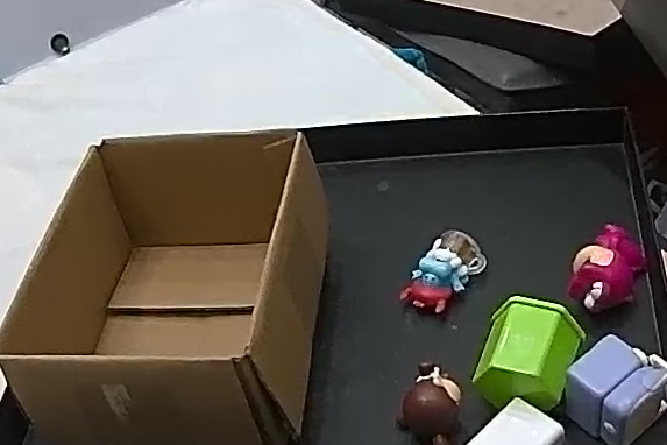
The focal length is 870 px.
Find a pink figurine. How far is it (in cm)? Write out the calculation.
Location: (604, 269)
Edge pixels: (582, 246), (635, 300)
Size in pixels = sqrt((635 - 582)^2 + (300 - 246)^2) = 76 px
Physical size: about 4.5 cm
Depth = focal length * physical size / size in pixels = 870 * 4.5 / 76 = 51.5 cm
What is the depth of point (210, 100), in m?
0.771
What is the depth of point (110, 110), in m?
0.787
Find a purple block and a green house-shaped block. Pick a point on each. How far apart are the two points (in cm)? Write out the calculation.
Purple block: pixel (617, 389), depth: about 43.4 cm
Green house-shaped block: pixel (519, 351), depth: about 45.3 cm
Difference in the image plane: about 5.2 cm
Depth difference = 45.3 - 43.4 = 1.9 cm
Distance = sqrt(difference in the image plane^2 + depth difference^2) = sqrt(5.2^2 + 1.9^2) = 5.5 cm
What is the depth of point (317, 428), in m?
0.482
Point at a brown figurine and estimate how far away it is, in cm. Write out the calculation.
Location: (432, 398)
Edge pixels: (420, 443), (449, 373)
Size in pixels = sqrt((449 - 420)^2 + (443 - 373)^2) = 76 px
Physical size: about 4.1 cm
Depth = focal length * physical size / size in pixels = 870 * 4.1 / 76 = 46.9 cm
